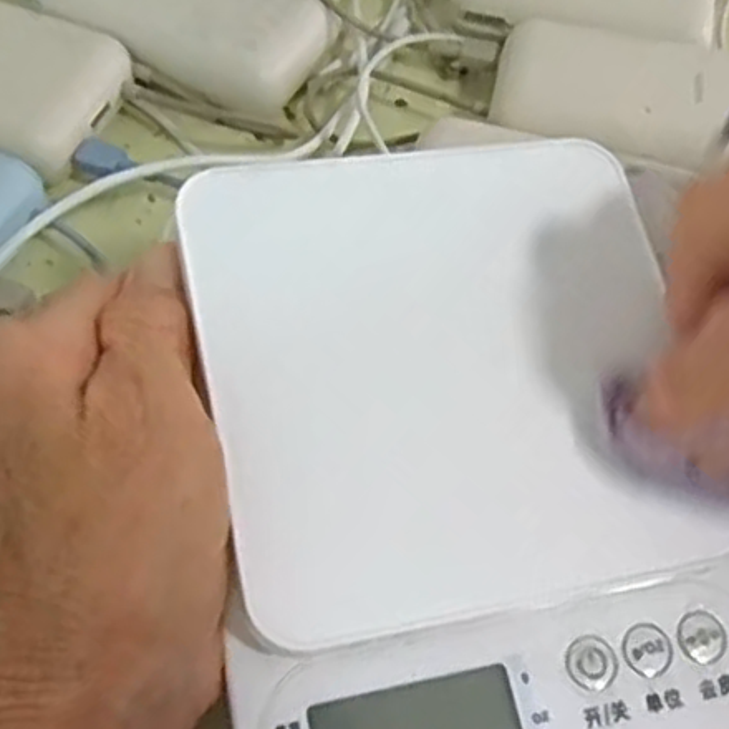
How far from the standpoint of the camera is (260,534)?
0.214 metres

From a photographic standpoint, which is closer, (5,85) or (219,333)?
(219,333)

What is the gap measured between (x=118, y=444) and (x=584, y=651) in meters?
0.119

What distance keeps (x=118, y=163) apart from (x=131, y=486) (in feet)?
0.561

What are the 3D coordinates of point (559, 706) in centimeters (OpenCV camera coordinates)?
(4.5, 8.0, 22.3)

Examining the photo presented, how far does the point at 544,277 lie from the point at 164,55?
7.28 inches

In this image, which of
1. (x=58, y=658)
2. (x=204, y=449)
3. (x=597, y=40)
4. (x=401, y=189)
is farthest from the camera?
(x=597, y=40)

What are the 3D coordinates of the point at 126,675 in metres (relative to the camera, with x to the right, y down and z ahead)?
(-0.046, 0.060, 0.188)

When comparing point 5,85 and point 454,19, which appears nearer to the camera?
point 5,85

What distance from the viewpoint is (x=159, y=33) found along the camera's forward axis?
1.205 feet

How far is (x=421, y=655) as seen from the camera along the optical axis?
8.81 inches

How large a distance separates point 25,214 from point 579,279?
179 mm

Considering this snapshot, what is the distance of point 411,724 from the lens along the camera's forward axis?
21.8 cm

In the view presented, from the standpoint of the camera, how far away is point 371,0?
0.422 m

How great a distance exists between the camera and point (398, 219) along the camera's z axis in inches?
10.12

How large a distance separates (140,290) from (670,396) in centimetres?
12.9

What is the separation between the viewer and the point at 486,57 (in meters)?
0.376

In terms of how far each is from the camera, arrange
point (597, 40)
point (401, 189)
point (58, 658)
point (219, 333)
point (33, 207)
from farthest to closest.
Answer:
point (597, 40)
point (33, 207)
point (401, 189)
point (219, 333)
point (58, 658)

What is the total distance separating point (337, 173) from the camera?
10.23 inches

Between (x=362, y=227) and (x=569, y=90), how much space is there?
0.440ft

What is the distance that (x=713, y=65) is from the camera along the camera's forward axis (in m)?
0.359

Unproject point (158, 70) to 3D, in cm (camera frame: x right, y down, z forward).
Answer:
(-7.6, -10.8, 36.5)

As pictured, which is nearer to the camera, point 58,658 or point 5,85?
point 58,658
